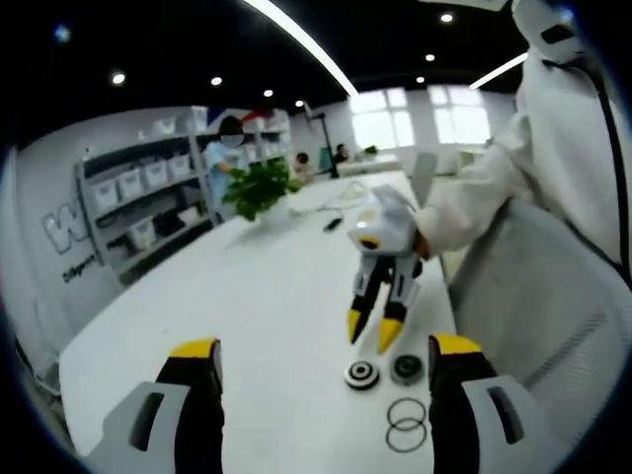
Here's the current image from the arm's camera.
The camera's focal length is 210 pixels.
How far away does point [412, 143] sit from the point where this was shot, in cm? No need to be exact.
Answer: ~424 cm
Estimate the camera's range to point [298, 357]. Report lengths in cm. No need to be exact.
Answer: ~28 cm
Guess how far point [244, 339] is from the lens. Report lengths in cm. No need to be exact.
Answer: ~33 cm
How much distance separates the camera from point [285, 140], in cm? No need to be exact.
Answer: ~418 cm
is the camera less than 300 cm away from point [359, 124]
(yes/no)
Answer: no
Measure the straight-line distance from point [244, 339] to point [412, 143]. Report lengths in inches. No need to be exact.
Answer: ~204 in
